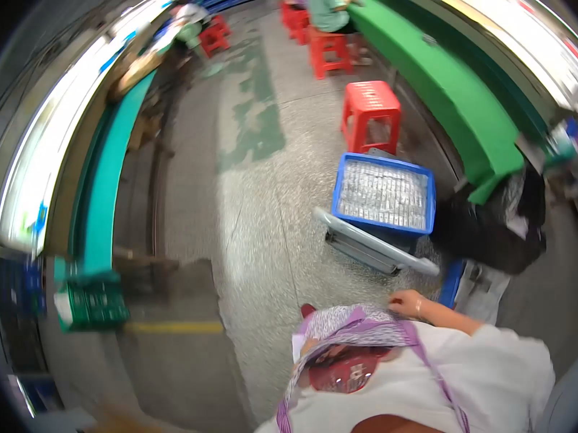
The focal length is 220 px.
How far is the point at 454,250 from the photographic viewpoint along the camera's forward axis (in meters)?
1.034

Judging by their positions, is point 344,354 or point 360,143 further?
point 360,143

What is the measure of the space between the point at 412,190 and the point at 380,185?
7.26 inches

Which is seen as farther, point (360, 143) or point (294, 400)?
point (360, 143)

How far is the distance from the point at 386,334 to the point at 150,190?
7.027 ft

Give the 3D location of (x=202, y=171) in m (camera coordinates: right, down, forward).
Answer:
(-0.722, -0.375, 1.734)

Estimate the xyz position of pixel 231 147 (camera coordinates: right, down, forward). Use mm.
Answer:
(-484, -574, 1754)

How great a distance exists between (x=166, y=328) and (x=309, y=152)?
1.865 meters

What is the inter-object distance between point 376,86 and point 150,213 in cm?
202.7

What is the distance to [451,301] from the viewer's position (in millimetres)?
912

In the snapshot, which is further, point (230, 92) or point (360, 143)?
point (230, 92)

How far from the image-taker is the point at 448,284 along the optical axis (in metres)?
1.027

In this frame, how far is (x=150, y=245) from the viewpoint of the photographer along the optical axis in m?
1.690

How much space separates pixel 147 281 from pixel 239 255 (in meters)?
1.017

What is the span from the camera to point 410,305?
17.04 inches

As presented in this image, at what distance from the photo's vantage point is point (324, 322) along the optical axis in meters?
0.697

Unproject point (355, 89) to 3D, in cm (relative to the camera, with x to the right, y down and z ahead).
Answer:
(39.4, -78.4, 115.1)

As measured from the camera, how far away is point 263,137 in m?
1.716

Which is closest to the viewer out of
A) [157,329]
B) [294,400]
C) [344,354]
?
[294,400]

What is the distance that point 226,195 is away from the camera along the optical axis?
1640 millimetres

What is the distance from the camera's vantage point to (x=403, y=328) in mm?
245

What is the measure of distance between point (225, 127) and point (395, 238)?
166.0 centimetres

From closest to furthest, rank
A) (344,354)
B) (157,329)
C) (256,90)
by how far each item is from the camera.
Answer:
(344,354), (157,329), (256,90)
